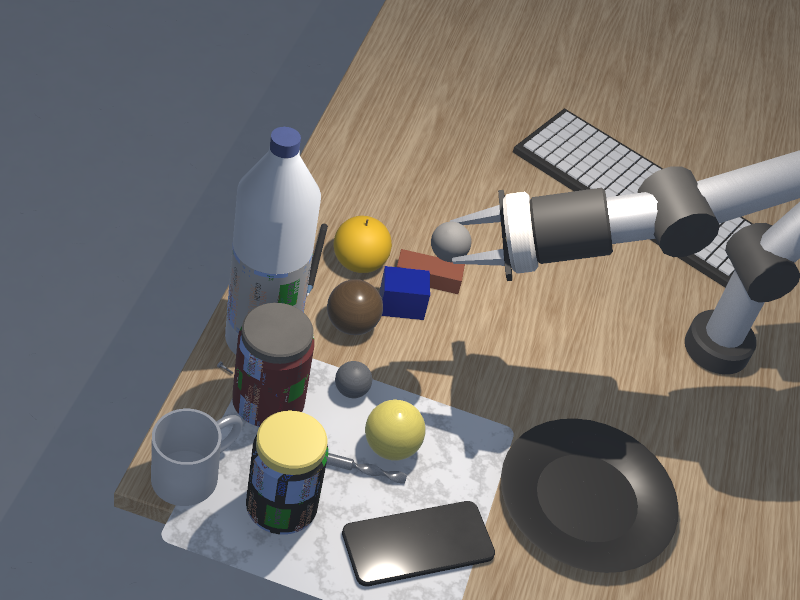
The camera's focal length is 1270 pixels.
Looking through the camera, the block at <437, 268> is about 1.58 m away.
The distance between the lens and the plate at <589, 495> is 1.41 m.
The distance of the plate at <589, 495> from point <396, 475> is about 0.22 m.
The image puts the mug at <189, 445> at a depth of 1.36 m.
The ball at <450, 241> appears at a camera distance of 1.31 m.
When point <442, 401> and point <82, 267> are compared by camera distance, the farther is point <82, 267>.
